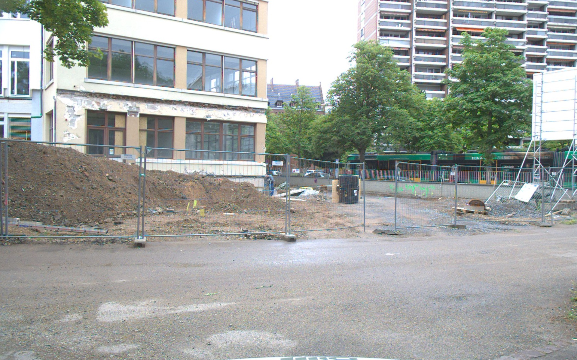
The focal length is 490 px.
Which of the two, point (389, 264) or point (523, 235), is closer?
point (389, 264)

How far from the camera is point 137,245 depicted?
1006 centimetres

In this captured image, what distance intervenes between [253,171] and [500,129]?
17366mm

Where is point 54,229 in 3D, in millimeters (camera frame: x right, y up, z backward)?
(-5373, -1115, -10923)

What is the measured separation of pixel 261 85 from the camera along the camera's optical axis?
33.6 meters

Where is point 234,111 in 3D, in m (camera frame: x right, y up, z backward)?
(-3.92, 4.23, -32.58)

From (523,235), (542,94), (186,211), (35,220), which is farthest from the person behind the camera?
(542,94)

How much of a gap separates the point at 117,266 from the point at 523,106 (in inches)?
1182

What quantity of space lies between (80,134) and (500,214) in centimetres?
2198

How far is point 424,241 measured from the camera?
12.0 metres

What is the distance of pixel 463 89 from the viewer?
33252mm

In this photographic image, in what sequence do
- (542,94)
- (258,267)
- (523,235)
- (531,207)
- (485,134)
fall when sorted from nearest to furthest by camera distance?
(258,267) → (523,235) → (531,207) → (542,94) → (485,134)

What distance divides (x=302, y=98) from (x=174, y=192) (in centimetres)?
3483

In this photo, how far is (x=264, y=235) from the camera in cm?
1192

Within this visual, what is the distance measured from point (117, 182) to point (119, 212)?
2642 millimetres

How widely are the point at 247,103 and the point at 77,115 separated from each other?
10780 millimetres

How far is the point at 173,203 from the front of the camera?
1921 centimetres

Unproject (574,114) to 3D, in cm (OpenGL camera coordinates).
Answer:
(1425, 304, -2455)

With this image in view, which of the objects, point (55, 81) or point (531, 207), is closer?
point (531, 207)

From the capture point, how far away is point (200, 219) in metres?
15.1

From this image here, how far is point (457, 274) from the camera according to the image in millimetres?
7874

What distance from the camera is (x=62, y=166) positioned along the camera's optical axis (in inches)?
600

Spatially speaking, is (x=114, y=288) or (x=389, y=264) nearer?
(x=114, y=288)
